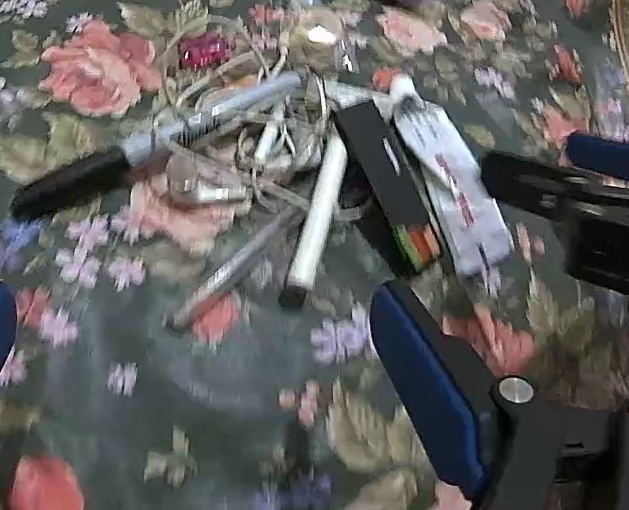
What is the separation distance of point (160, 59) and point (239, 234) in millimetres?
98

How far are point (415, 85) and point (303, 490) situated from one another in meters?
0.20

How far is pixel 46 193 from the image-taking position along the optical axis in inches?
6.53

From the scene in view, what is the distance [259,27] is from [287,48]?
2.2 cm

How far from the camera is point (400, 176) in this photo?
7.93 inches

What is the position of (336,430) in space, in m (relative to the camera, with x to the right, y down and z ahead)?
(0.010, 0.061, 0.167)

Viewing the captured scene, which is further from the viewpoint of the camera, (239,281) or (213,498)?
(239,281)

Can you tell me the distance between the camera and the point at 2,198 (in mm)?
163

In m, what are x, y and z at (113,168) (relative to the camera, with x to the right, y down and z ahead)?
(-0.075, -0.031, 0.174)

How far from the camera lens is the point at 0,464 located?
127 mm

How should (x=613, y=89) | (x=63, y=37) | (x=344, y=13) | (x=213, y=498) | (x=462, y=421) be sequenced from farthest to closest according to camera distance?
1. (x=613, y=89)
2. (x=344, y=13)
3. (x=63, y=37)
4. (x=213, y=498)
5. (x=462, y=421)

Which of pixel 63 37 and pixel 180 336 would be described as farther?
pixel 63 37

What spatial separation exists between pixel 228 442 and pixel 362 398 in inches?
1.93

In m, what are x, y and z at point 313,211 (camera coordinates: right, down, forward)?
(0.000, -0.016, 0.184)

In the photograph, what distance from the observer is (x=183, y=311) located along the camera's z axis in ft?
0.55

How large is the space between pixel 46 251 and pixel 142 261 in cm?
3.6

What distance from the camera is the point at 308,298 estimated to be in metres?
0.19

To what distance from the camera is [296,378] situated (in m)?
0.17

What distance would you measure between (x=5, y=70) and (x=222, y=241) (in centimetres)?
13.1

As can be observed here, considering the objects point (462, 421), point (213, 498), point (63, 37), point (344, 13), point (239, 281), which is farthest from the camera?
point (344, 13)

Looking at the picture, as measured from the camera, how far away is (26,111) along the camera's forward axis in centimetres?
18.2

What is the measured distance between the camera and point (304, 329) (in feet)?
0.59

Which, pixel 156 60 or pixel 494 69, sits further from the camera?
pixel 494 69
